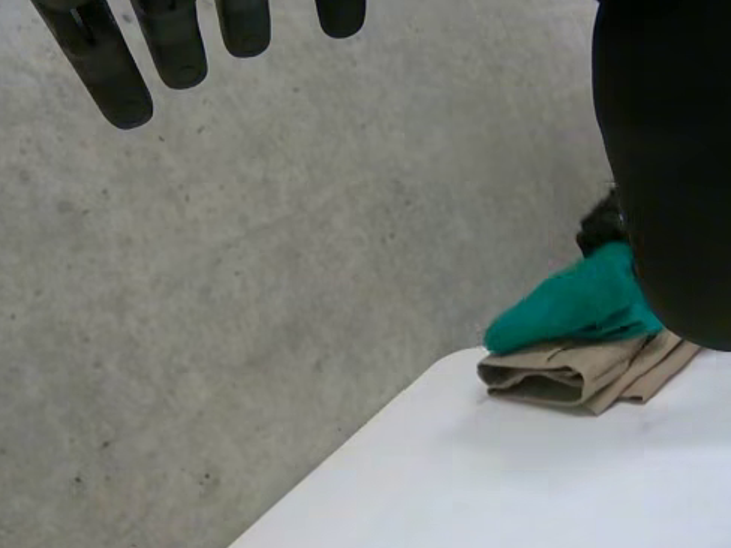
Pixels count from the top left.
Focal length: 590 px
I'd like the distance from the camera to the tan garment located at (590, 375). Roughly is fine.
21 inches
Does the tan garment located at (590, 375) fit in 1 inch of space side to side? Reply YES or NO.
NO
How far does the green cloth located at (593, 300) lie from the point of view of this shot? Roughly is fine.
22 inches
longest dimension the tan garment located at (590, 375)
Roughly is fine.
8 inches
